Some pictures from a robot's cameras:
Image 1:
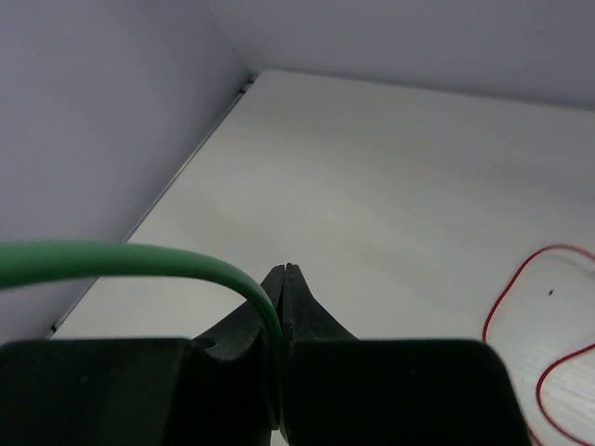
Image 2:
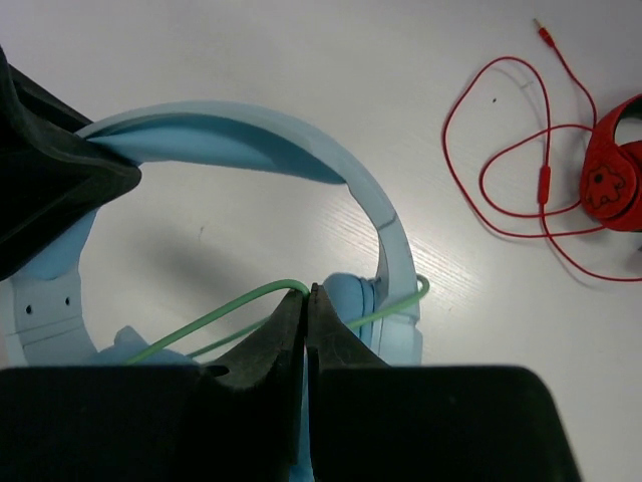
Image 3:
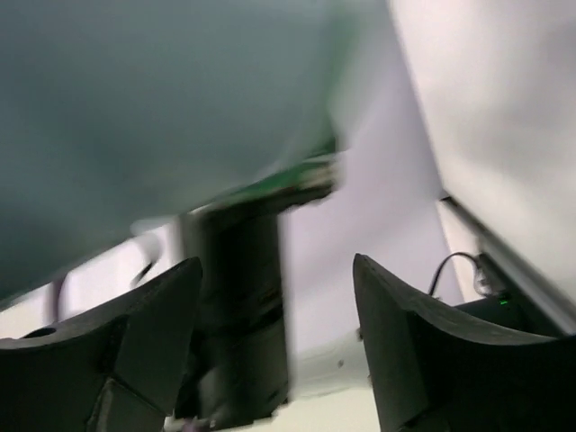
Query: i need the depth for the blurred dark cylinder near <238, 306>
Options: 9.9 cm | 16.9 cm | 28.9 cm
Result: 16.9 cm
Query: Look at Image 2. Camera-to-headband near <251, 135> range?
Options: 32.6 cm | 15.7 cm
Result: 15.7 cm
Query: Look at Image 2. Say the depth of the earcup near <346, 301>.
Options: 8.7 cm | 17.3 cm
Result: 17.3 cm
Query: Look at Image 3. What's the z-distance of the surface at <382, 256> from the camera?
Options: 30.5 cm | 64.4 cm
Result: 64.4 cm
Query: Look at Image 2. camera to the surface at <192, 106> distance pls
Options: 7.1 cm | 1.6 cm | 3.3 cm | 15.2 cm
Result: 15.2 cm
